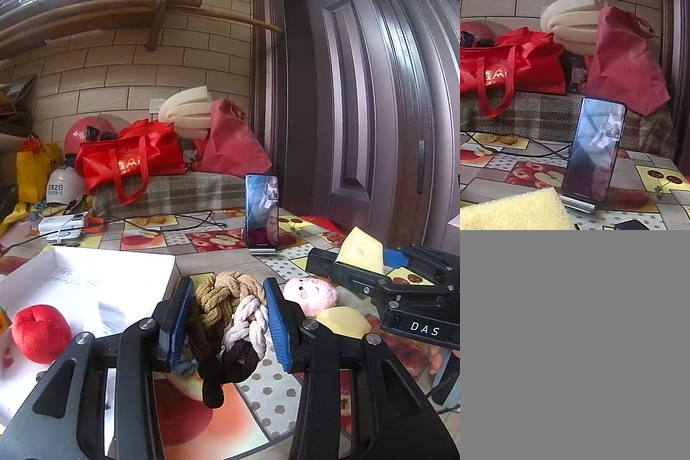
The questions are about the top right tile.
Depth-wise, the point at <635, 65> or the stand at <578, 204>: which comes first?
The stand at <578, 204>

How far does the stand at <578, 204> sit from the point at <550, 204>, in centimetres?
Approximately 26.3 centimetres

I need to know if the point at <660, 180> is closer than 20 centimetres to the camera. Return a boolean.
False

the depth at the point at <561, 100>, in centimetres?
Approximately 79.0 centimetres

